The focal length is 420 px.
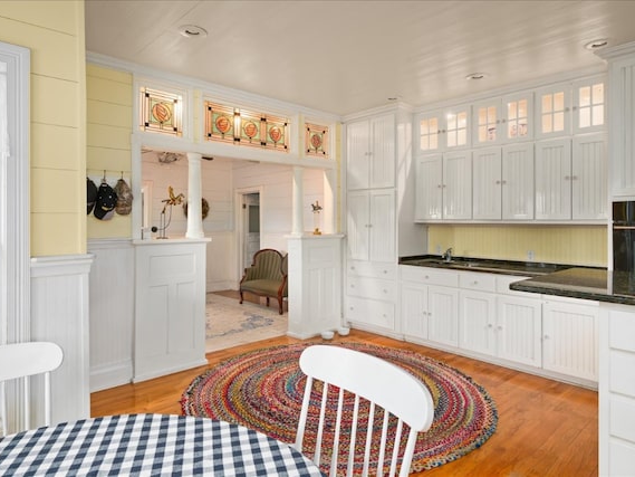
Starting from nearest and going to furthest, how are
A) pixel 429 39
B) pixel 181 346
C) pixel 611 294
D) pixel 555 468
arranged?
1. pixel 611 294
2. pixel 555 468
3. pixel 429 39
4. pixel 181 346

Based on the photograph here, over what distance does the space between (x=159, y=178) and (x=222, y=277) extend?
7.30 feet

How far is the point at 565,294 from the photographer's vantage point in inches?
77.3

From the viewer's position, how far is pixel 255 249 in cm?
833

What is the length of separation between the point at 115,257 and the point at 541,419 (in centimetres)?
346

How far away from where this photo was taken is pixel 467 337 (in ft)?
13.7

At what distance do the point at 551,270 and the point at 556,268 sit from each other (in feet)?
0.15

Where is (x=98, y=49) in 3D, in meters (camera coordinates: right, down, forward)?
(-1.68, -1.45, 3.20)

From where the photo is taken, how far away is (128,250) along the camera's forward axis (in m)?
3.54

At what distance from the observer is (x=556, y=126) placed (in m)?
3.86

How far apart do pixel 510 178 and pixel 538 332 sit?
149 cm

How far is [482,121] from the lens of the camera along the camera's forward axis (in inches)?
172

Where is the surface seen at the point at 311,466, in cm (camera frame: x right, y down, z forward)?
(-1, 55, 102)

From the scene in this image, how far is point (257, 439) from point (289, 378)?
8.24ft

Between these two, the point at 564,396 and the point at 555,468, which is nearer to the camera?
the point at 555,468

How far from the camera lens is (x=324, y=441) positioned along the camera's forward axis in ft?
8.35

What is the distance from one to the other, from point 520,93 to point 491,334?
233 centimetres

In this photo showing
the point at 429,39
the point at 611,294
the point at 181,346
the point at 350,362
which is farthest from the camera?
the point at 181,346

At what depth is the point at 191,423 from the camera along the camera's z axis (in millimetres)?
1246

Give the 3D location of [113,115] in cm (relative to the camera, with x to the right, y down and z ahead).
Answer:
(-168, -101, 342)

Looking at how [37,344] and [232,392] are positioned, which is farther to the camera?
[232,392]

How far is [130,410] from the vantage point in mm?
3015

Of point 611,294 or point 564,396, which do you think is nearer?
point 611,294
